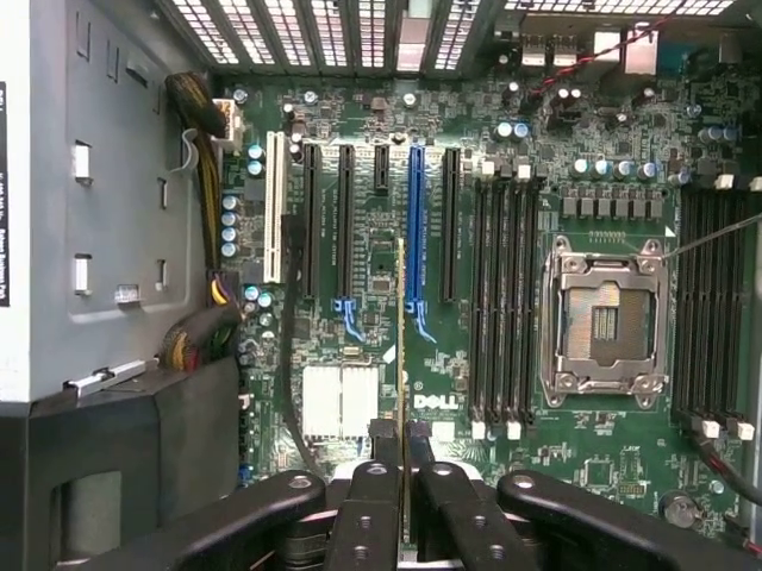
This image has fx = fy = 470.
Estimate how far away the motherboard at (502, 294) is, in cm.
28.7
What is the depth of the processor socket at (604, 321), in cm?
28.4
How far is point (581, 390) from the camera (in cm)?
28.1
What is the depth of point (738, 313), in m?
0.282
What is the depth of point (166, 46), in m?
0.219
